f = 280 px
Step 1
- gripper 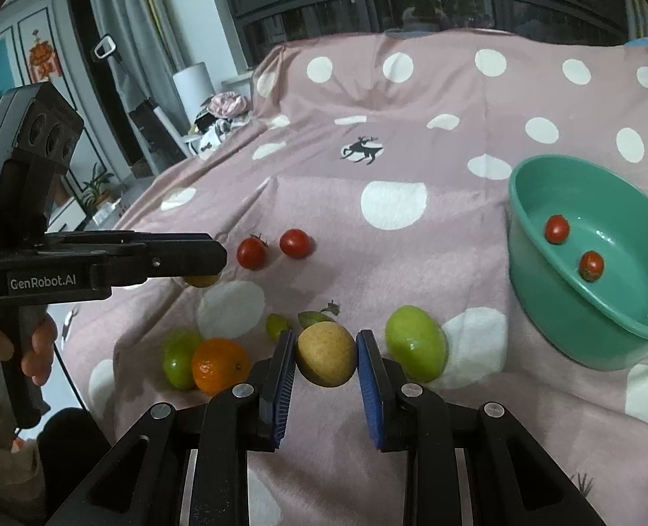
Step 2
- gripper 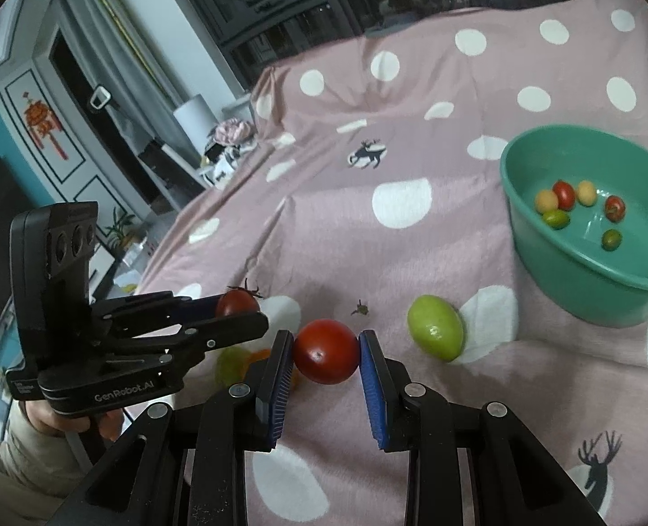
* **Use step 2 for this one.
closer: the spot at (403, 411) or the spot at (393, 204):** The spot at (403, 411).
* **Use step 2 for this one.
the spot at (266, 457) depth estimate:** 6.1 inches.
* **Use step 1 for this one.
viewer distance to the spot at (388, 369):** 3.6 inches.
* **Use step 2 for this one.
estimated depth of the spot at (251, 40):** 40.4 inches.
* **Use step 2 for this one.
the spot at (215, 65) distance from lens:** 41.8 inches.
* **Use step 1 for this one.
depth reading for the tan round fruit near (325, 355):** 4.1 inches.
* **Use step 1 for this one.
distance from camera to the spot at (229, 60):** 41.6 inches.
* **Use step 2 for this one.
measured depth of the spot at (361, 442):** 5.9 inches.
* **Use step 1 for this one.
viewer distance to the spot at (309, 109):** 23.3 inches.
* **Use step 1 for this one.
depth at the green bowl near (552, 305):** 5.0 inches.
